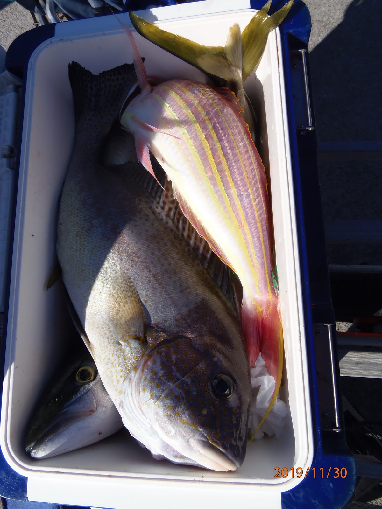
The crumpled tissue has a depth from the camera of 531 mm.
